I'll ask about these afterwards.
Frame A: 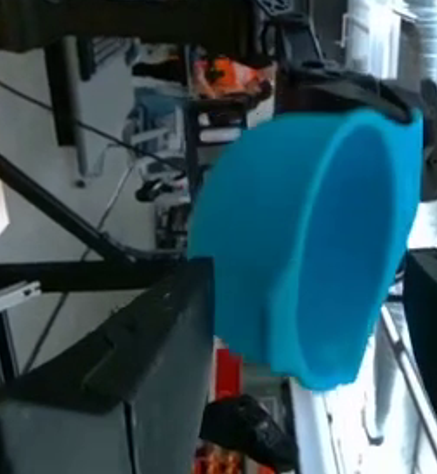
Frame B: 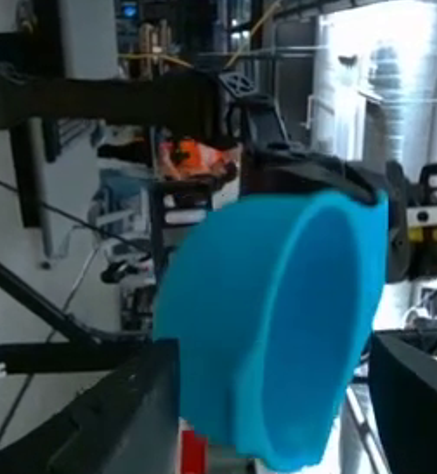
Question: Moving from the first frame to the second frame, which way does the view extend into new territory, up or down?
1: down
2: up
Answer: 2

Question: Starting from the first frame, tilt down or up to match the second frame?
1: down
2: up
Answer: 2

